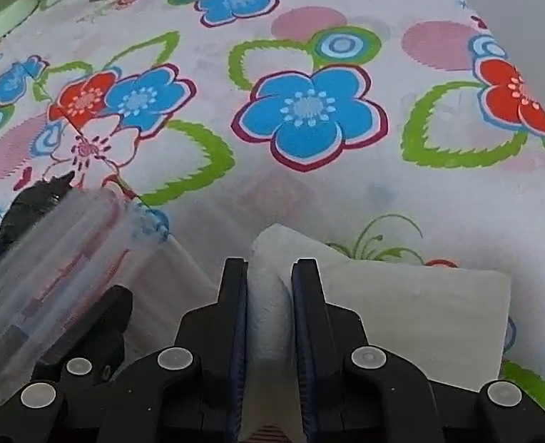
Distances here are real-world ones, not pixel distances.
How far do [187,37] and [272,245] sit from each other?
0.753 feet

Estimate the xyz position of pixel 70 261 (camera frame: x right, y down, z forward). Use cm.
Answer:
(-7.4, 1.6, 15.0)

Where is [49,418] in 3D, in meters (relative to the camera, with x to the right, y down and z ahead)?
(-0.038, 0.035, 0.064)

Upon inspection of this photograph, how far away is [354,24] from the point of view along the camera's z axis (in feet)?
0.90

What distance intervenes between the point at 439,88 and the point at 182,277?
0.532 ft

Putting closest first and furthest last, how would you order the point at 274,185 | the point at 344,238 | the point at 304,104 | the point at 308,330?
the point at 308,330 → the point at 344,238 → the point at 274,185 → the point at 304,104

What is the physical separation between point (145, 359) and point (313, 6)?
0.30 m

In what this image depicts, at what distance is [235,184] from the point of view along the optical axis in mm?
202

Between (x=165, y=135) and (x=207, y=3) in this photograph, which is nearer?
(x=165, y=135)

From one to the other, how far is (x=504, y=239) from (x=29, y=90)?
353mm

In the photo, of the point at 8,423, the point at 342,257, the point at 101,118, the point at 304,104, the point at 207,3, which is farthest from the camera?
the point at 207,3

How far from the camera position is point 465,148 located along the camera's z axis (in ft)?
0.62

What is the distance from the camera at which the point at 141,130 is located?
244 millimetres

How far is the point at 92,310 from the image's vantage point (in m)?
0.13

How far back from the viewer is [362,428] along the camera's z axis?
0.07 metres

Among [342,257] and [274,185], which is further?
[274,185]

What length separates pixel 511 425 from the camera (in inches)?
2.43

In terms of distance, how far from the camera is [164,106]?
0.25 m

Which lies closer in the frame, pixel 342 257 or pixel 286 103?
pixel 342 257

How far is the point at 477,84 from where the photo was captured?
0.21m

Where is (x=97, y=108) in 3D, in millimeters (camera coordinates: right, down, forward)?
(-117, -73, 270)

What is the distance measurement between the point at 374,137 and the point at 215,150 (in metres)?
0.08

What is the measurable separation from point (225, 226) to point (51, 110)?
185 mm
